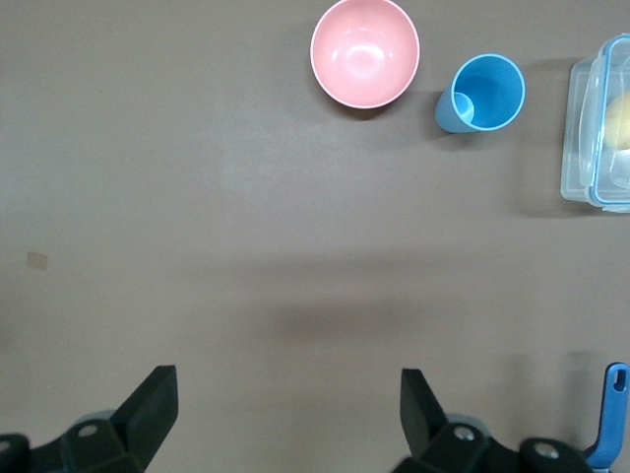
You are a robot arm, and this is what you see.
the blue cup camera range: 0.493 m.
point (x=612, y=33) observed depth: 0.519 m.
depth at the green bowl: Can't see any green bowl.
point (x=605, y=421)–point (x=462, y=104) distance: 0.456 m.
